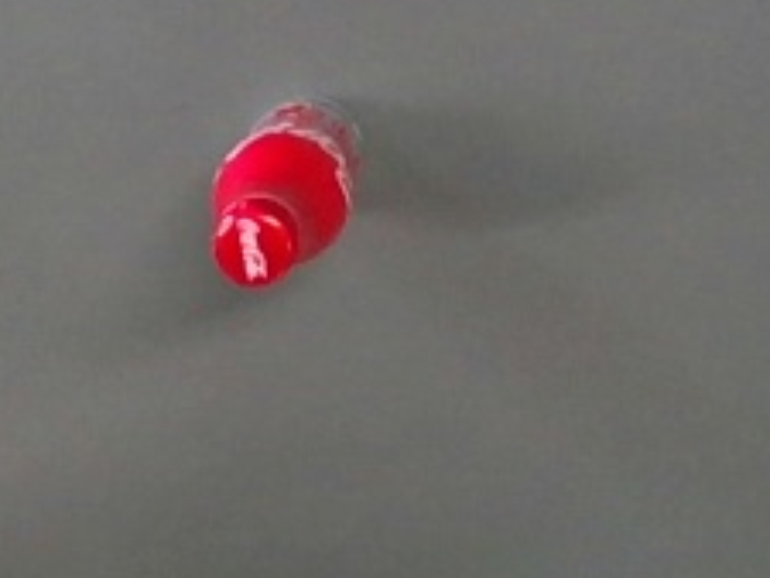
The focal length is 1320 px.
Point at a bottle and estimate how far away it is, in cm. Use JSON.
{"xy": [282, 193], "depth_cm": 47.1}
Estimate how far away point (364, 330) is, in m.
0.625
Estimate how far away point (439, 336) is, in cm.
62.5
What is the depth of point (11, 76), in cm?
60.4
